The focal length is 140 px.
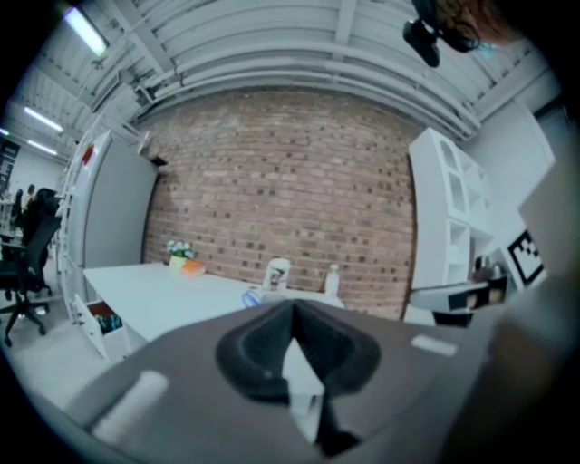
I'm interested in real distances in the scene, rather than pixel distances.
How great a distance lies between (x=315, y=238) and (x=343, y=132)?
853 mm

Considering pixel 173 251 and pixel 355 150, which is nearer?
pixel 173 251

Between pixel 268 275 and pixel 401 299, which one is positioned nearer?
pixel 268 275

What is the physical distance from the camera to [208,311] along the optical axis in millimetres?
404

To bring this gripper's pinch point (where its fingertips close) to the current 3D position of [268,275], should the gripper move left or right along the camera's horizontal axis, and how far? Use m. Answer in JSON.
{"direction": "left", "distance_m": 0.108}

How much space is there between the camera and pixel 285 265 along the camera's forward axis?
1.947 ft

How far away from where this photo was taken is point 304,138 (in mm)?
882

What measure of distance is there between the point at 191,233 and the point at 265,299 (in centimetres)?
75.9

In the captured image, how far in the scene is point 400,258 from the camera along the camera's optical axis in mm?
794

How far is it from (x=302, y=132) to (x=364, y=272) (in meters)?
1.077

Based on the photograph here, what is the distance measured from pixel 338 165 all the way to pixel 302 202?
37.6 cm

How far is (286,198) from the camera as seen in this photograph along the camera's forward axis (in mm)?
842

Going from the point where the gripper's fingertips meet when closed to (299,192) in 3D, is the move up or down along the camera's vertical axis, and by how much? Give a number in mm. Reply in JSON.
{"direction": "up", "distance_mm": 302}

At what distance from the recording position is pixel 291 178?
0.853 m

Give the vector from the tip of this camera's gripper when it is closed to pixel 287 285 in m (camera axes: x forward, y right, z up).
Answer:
(0.683, -0.028, -0.269)

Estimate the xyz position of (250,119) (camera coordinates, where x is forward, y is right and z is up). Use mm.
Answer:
(913, -333, 930)

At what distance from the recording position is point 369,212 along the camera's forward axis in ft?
2.707

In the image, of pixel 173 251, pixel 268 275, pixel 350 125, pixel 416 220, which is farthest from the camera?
pixel 350 125

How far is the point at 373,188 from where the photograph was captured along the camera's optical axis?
33.05 inches

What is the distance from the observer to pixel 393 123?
2.962 feet

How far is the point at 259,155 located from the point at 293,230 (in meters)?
0.583

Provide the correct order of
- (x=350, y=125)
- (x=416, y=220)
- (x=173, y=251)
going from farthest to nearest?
(x=350, y=125) > (x=416, y=220) > (x=173, y=251)

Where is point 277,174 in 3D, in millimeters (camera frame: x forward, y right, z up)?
(858, -87, 379)

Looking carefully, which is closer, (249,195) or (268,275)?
(268,275)

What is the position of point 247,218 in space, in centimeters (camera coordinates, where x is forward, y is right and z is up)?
(83.5, -27.2, 8.1)

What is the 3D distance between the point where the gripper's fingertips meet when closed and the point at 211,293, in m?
0.621

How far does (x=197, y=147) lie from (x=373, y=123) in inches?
60.08
